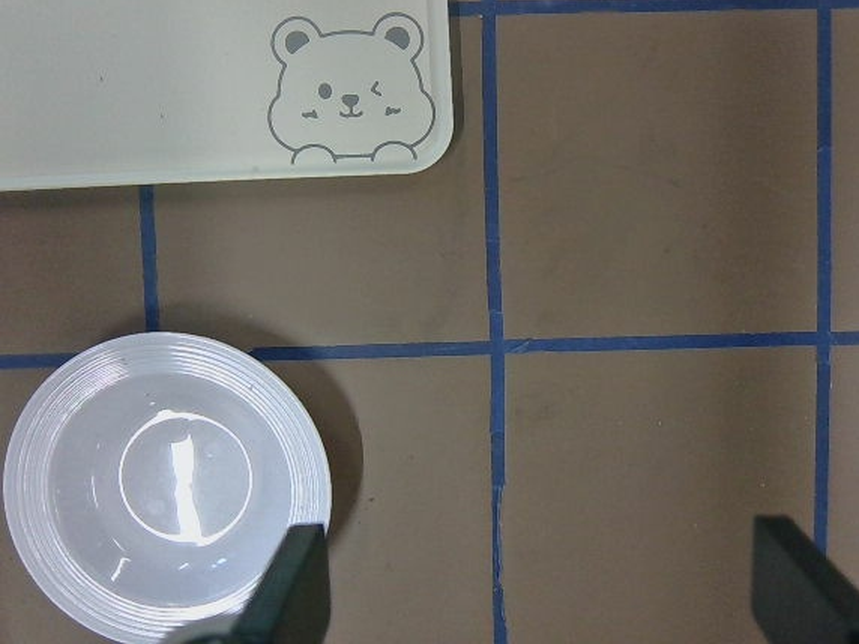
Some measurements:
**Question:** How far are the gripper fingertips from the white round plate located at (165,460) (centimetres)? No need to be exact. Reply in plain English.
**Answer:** That's about 43 cm.

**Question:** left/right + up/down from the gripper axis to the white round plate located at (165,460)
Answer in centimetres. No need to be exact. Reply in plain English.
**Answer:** You'd move 24 cm left and 11 cm down.

